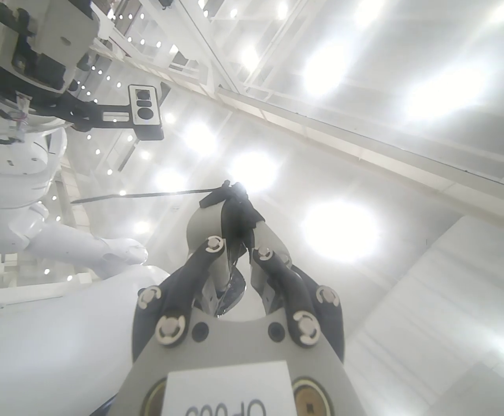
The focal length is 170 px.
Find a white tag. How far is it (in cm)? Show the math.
Position in the image: (260, 389)
Edge pixels: (166, 388), (291, 388)
Size in the image = 291 − 166 = 125 px
Real size ≈ 3.6 cm
Distance from the camera = focal length × real size ÷ size in the image = 170 × 3.6 ÷ 125 = 4.9 cm
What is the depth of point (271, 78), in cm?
319.5
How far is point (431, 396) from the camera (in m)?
1.293
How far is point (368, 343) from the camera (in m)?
1.612
